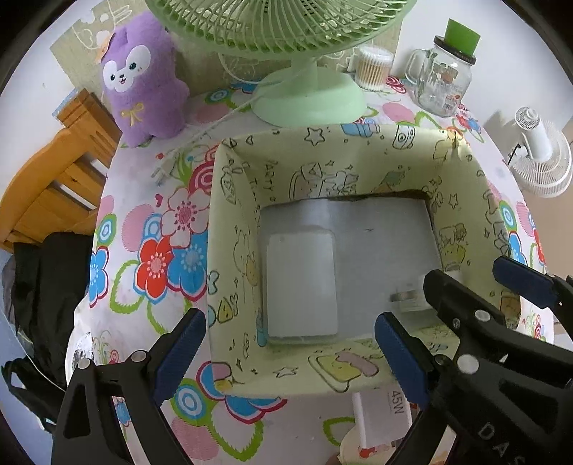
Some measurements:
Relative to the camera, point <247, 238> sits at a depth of 0.149 metres.
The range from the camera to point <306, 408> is 0.162 metres.
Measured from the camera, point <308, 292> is 0.155 metres away.
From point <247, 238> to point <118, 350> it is 0.220 metres.
